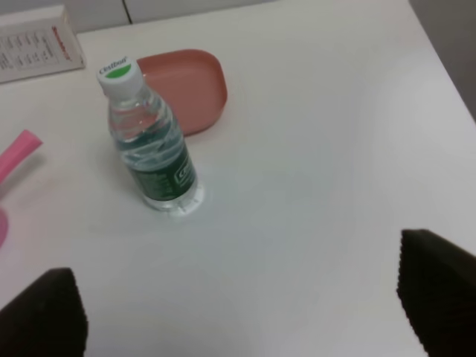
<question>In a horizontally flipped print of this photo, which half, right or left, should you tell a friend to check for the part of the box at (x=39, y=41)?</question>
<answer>right</answer>
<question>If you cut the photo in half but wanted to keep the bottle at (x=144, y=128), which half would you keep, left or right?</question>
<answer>left</answer>
